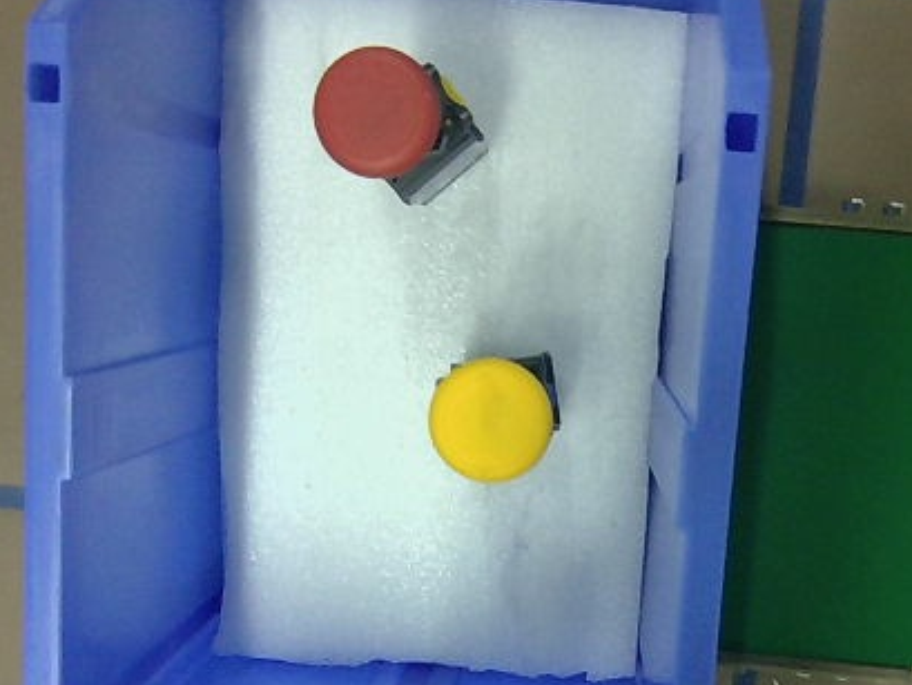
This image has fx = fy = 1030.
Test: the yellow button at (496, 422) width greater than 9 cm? no
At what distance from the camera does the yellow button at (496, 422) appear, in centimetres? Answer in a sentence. The yellow button at (496, 422) appears at a camera distance of 31.8 cm.
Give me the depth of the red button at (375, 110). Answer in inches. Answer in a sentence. The red button at (375, 110) lies at roughly 12.1 in from the camera.
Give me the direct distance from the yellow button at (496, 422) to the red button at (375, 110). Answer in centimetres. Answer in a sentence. The vector from the yellow button at (496, 422) to the red button at (375, 110) has a length of 10.0 cm.
